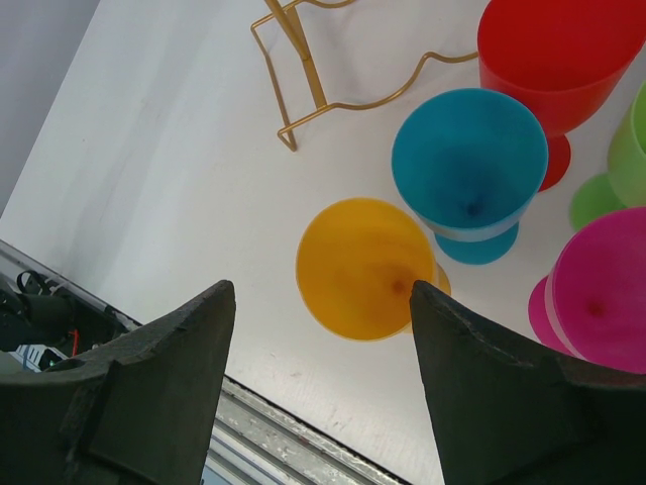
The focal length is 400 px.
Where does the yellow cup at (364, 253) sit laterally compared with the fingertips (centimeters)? 3.1 centimeters right or so.
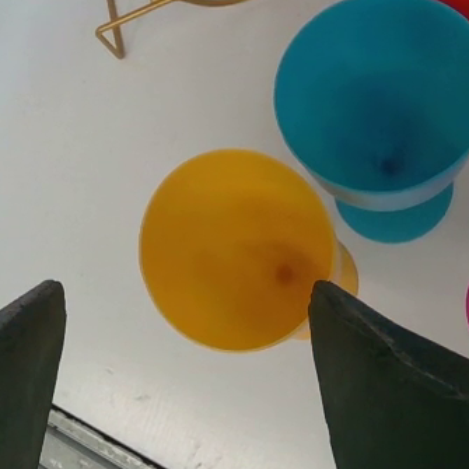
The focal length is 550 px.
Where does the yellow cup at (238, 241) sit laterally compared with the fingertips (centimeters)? 2.7 centimeters right or so.
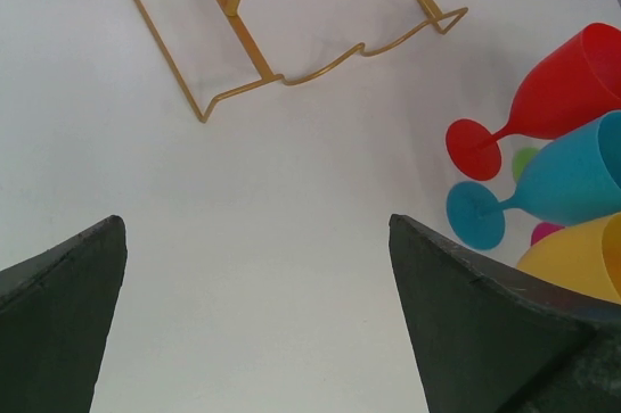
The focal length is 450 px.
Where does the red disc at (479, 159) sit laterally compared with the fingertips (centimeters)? 24.4 centimeters right or so.
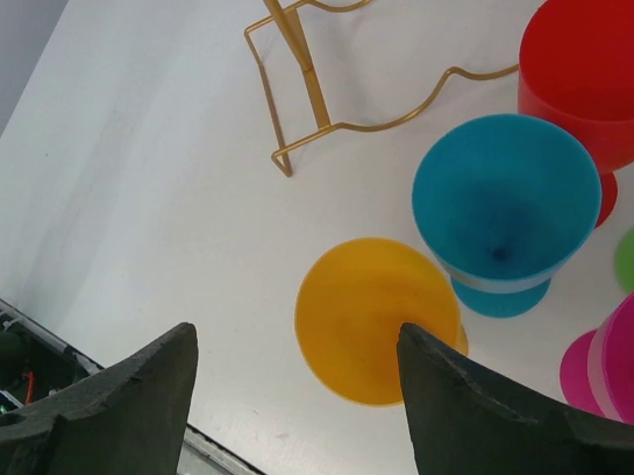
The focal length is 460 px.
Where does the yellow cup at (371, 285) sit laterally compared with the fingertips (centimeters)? 4.4 centimeters right or so.
